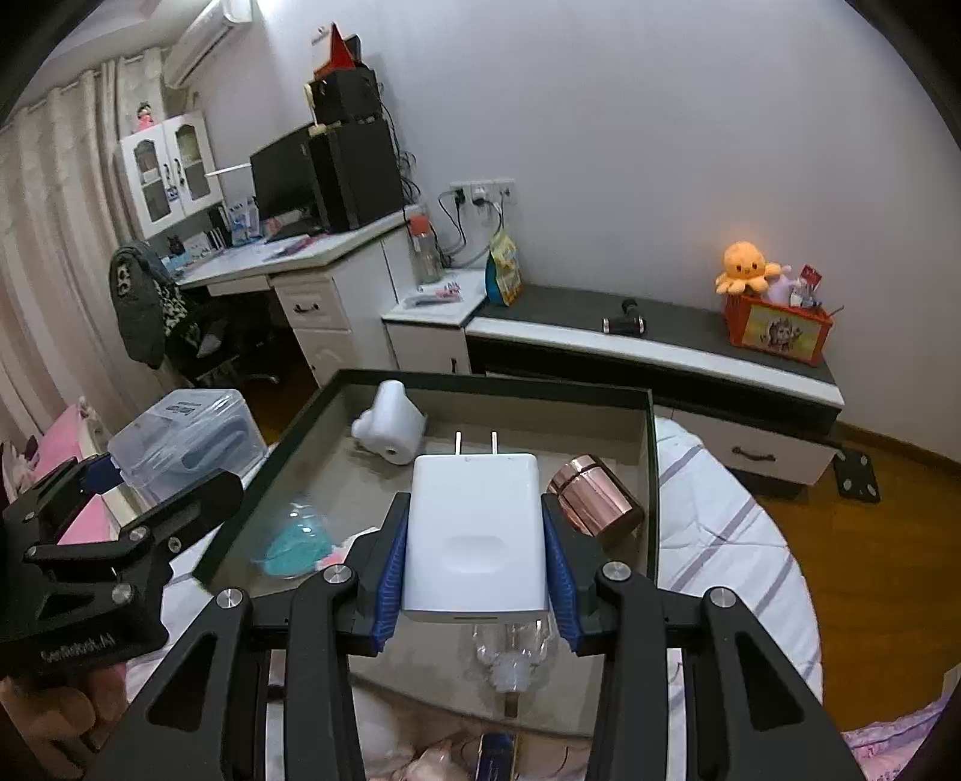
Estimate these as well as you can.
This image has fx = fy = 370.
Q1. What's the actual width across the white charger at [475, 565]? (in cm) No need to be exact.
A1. A grasp on the white charger at [475, 565] requires a jaw opening of about 4 cm.

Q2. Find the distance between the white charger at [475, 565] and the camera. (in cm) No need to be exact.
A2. From the viewpoint of this photo, the white charger at [475, 565] is 9 cm away.

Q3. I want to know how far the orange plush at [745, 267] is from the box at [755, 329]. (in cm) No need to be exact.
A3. distance from the orange plush at [745, 267] to the box at [755, 329] is roughly 18 cm

